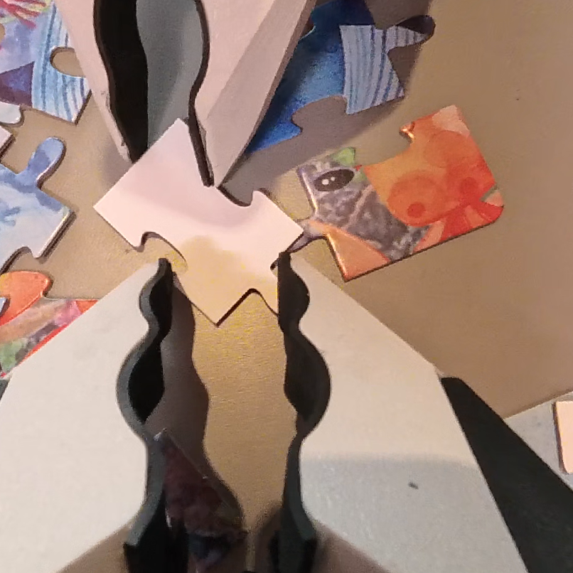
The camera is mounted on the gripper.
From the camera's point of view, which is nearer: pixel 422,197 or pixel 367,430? Pixel 367,430
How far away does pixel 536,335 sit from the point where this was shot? 15.3cm
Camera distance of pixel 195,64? 16.7cm
